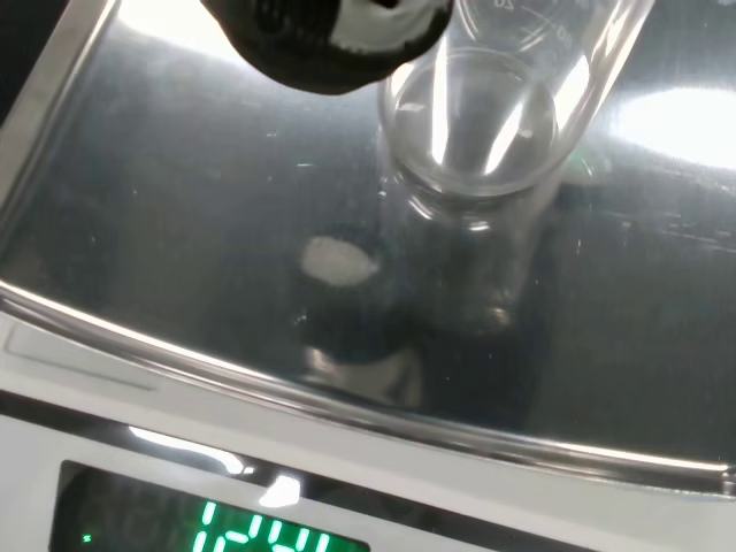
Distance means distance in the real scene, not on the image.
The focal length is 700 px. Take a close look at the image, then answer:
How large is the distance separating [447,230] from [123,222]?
0.081m

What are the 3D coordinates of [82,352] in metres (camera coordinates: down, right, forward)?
(0.018, -0.070, 0.172)

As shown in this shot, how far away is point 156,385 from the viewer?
169 millimetres

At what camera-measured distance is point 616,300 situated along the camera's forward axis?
165mm

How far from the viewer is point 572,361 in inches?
6.35

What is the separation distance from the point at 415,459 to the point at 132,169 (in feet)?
0.332

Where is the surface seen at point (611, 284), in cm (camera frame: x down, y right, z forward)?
(0.2, 5.6, 16.6)

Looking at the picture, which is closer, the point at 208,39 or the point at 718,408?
the point at 718,408

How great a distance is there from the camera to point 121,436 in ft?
0.558

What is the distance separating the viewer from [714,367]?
0.159m

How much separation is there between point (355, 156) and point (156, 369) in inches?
2.81

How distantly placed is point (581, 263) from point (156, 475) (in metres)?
0.113

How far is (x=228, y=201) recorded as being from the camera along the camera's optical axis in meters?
0.176

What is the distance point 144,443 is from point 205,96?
9.0cm

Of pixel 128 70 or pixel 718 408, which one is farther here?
pixel 128 70

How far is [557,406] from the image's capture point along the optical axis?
0.520ft

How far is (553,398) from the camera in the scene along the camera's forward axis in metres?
0.159

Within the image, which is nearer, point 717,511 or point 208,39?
point 717,511

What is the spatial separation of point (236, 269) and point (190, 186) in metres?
0.026

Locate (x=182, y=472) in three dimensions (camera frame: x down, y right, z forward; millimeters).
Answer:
(47, -45, 169)

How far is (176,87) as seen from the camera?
18.7 cm
